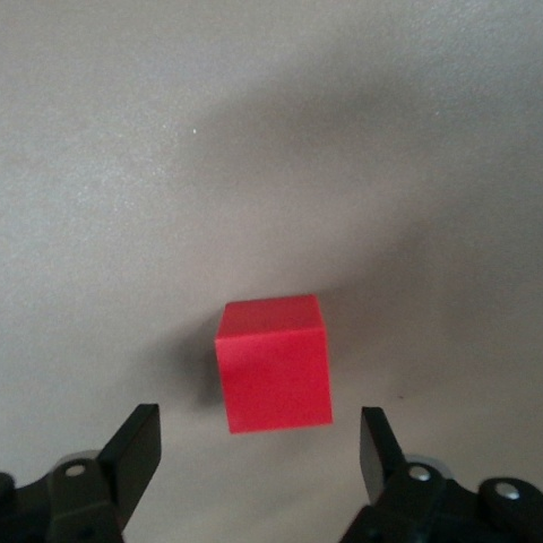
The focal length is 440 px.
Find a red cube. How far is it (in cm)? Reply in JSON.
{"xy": [269, 339], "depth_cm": 14.2}
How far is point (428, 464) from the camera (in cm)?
11.4
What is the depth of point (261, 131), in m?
0.158
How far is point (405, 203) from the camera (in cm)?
16.5
